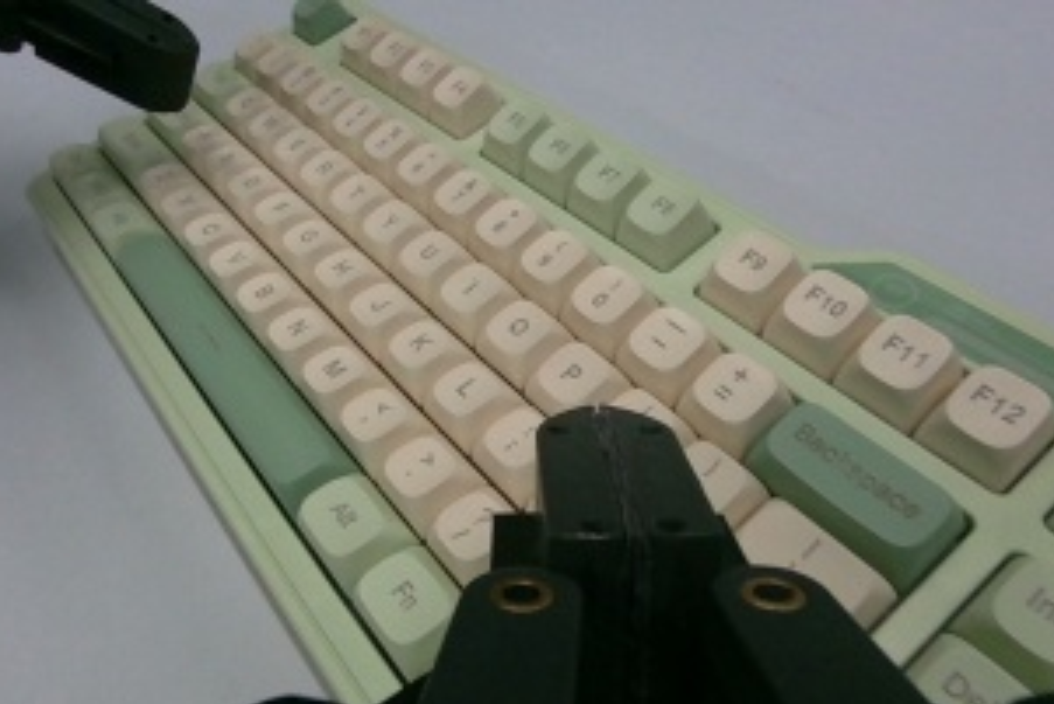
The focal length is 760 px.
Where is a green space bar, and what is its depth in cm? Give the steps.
Location: (288, 443)
Edge pixels: (198, 386), (255, 345)
Size in pixels = √((255 − 198)² + (386 − 345)²) = 70 px
True size ≈ 1.7 cm
Depth = focal length × true size ÷ size in pixels = 760 × 1.7 ÷ 70 = 18.5 cm
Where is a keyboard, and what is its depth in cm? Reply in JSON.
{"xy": [393, 267], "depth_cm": 20.0}
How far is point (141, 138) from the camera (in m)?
0.257
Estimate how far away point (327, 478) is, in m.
0.161
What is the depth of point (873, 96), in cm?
25.5
